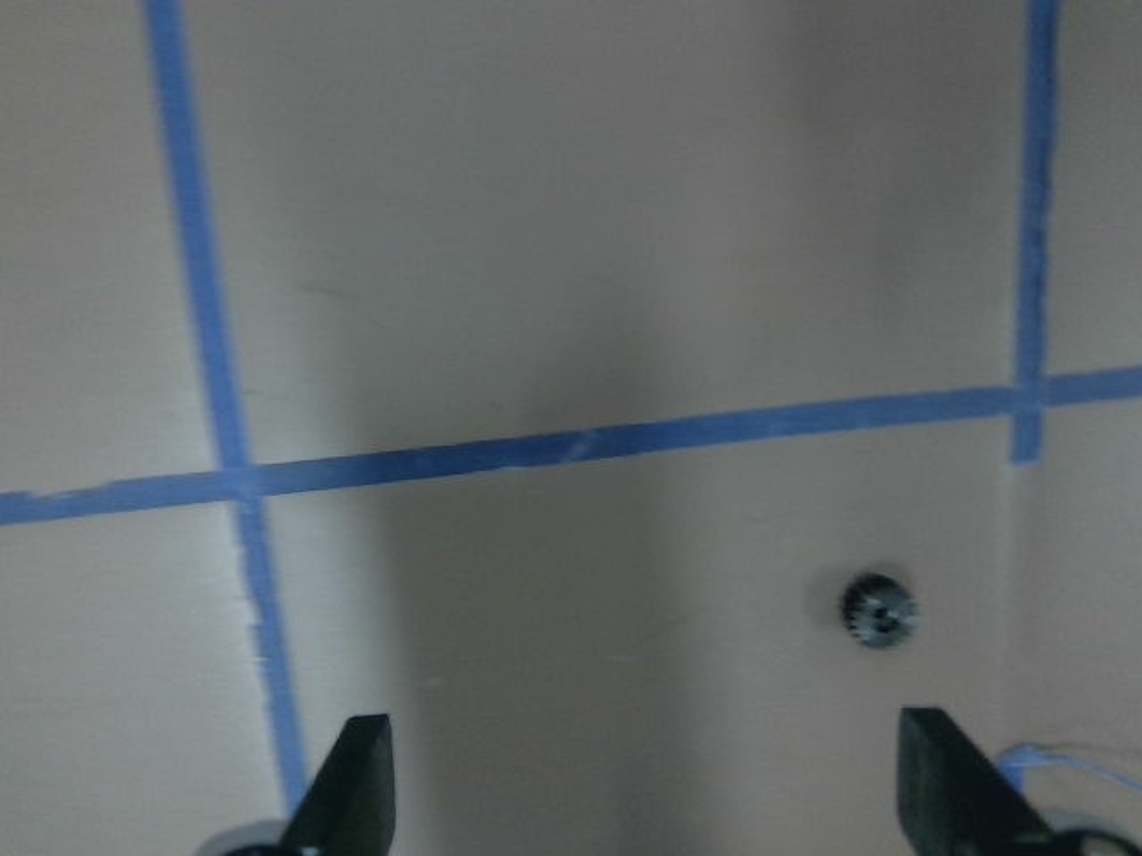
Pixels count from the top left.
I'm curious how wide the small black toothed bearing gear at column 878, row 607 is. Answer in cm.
Maybe 3 centimetres.
